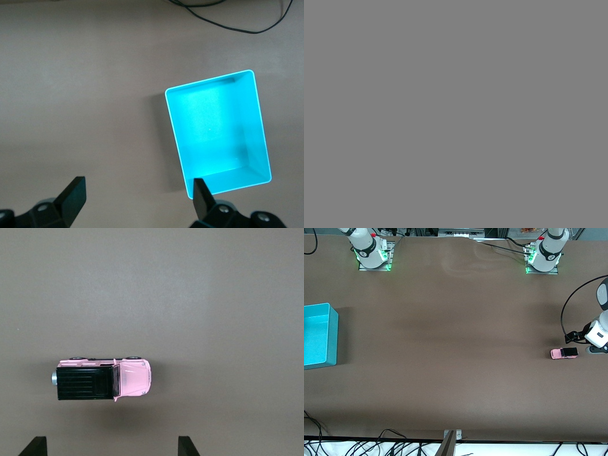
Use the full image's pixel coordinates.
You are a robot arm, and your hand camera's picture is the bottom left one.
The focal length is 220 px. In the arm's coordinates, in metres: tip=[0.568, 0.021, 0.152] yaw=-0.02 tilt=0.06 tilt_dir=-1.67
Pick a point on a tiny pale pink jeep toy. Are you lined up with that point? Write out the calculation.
Tiny pale pink jeep toy: at (102, 380)
Going straight down, the gripper lands at: (119, 389)
Offset right in the picture ≈ -0.020 m
Offset up in the picture ≈ 0.016 m
Picture right, in the arm's axes = (cos(yaw), sin(yaw)) = (cos(-0.02), sin(-0.02)) = (1.000, -0.020)
Picture up, in the arm's axes = (-sin(yaw), cos(yaw)) = (0.020, 1.000)
Move = offset right × picture right + offset up × picture up = -0.020 × (1.000, -0.020) + 0.016 × (0.020, 1.000) = (-0.020, 0.016) m
Target = tip + move = (0.568, 0.021) + (-0.020, 0.016) = (0.548, 0.037) m
Length of the move = √((-0.020)² + 0.016²) = 0.026 m
Lined up (within 0.02 m)? 0.026 ≥ 0.02, so no
